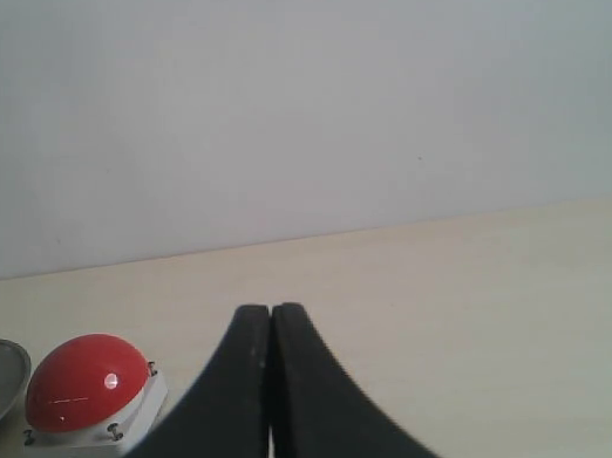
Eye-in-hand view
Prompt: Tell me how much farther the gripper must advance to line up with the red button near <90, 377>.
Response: 0.238 m

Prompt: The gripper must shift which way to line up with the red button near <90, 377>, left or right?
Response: left

